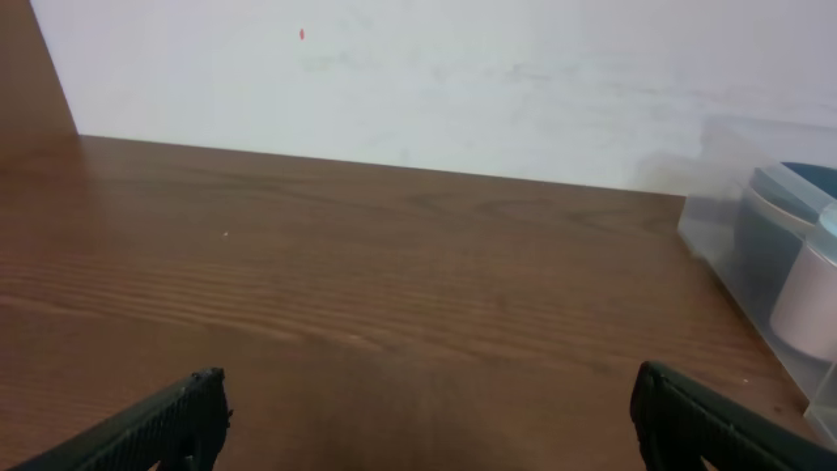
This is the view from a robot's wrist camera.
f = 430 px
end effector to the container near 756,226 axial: 11.3 in.
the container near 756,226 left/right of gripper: Right.
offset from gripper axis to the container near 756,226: Right 12.3 in, then down 3.6 in.
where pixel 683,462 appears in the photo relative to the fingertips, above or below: Below.
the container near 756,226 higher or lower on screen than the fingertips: Higher.
